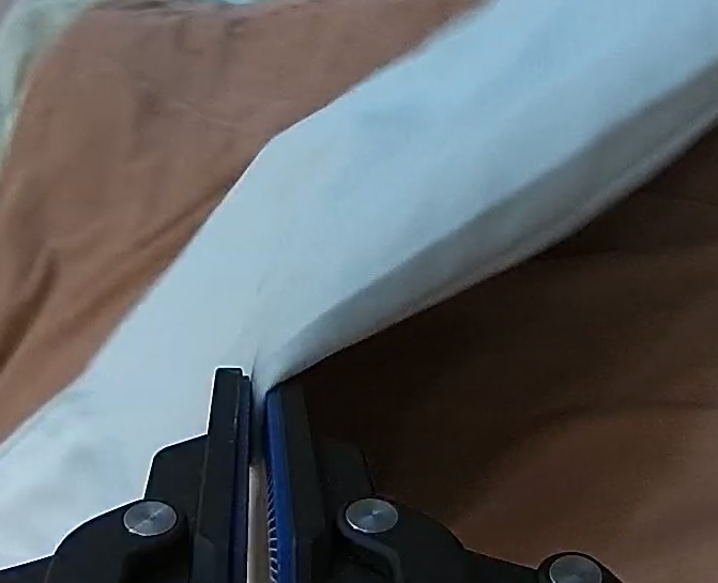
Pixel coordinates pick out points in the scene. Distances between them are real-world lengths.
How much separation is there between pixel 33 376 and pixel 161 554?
0.471 meters

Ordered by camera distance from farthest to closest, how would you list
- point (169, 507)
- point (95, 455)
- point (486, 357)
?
point (95, 455)
point (486, 357)
point (169, 507)

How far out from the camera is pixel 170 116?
1.678 feet

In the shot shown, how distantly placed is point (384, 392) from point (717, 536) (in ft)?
0.441

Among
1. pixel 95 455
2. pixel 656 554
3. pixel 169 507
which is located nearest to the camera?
pixel 169 507

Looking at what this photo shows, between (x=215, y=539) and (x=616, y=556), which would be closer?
(x=215, y=539)

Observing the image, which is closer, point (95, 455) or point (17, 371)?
point (95, 455)

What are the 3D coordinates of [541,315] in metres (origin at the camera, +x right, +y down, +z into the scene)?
(0.061, 0.009, 0.216)

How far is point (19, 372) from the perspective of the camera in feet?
1.671

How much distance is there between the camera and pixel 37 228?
547 millimetres

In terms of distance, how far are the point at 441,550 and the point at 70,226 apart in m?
0.534

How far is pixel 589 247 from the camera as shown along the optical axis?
0.215m

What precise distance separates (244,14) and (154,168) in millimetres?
176

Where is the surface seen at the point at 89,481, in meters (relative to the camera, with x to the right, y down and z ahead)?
(-0.150, 0.113, 0.346)

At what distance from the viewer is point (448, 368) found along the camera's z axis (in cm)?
23.1

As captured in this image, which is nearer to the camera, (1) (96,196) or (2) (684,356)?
(2) (684,356)

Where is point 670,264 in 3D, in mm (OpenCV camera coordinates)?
(98, -6, 191)

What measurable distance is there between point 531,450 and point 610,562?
0.046 m

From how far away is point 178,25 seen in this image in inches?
22.04

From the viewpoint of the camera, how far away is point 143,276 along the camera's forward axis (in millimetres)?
434

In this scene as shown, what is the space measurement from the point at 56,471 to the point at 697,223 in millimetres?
371

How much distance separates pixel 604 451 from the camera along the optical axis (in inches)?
7.02

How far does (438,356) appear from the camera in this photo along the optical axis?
237mm
